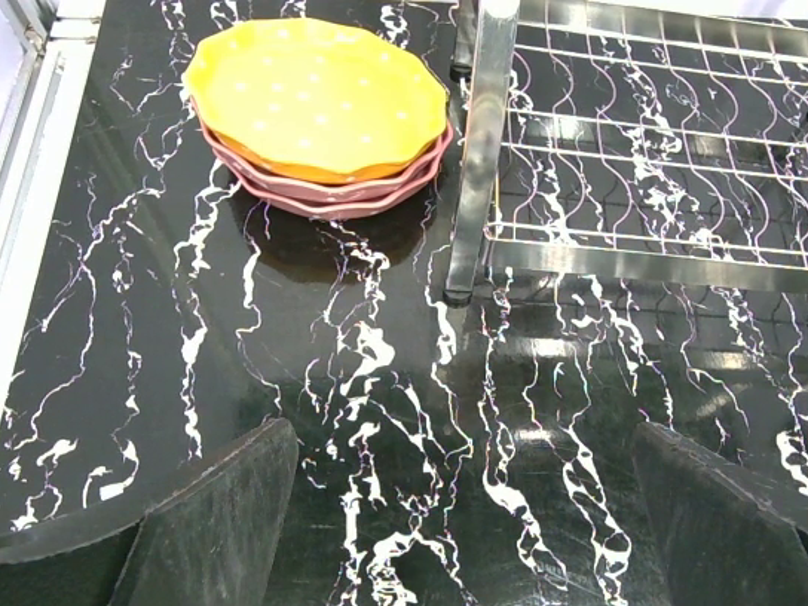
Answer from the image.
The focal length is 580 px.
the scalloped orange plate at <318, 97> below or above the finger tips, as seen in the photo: Above.
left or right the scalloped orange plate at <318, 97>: Left.
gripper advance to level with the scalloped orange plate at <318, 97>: 0.376 m.
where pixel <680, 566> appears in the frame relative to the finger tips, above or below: Below.
